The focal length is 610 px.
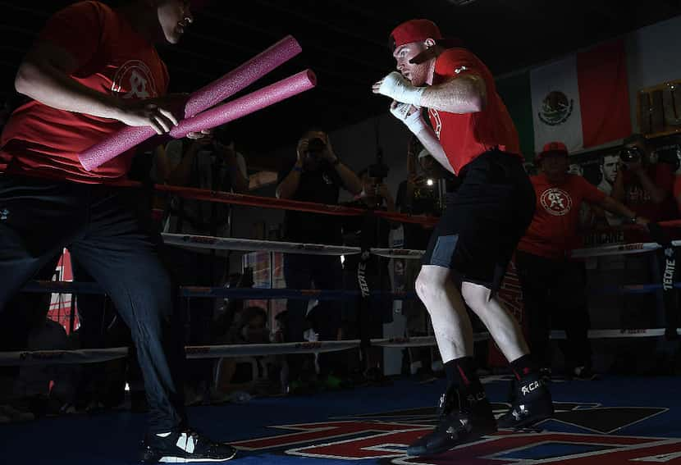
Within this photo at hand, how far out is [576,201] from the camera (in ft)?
13.8

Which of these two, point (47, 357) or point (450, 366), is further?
point (47, 357)

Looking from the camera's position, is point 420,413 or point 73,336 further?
point 73,336

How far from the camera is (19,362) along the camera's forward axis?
252 cm

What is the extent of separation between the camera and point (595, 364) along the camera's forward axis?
5.03 metres

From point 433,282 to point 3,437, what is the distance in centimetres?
167

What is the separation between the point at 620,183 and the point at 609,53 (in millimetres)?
2262

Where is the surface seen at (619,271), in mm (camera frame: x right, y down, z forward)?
(2276, 314, 4996)

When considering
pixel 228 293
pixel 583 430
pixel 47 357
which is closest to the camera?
pixel 583 430

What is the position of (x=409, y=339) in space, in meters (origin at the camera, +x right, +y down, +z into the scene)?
(0.43, 0.67, 3.83)

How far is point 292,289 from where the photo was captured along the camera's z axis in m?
3.55

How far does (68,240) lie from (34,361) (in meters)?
1.17

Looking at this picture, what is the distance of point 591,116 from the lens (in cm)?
650

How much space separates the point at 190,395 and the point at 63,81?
84.6 inches

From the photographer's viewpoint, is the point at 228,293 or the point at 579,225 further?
the point at 579,225

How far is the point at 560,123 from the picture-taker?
22.2ft

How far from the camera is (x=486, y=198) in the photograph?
186 centimetres

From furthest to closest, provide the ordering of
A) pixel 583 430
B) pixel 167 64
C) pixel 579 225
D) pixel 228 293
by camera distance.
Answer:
pixel 167 64, pixel 579 225, pixel 228 293, pixel 583 430

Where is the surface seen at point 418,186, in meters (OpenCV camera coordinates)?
(0.62, -0.37, 4.93)

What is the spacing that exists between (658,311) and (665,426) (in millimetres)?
3128

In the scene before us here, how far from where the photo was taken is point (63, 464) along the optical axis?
1.72 metres

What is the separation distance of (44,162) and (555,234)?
11.2 feet

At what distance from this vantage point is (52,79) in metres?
1.44
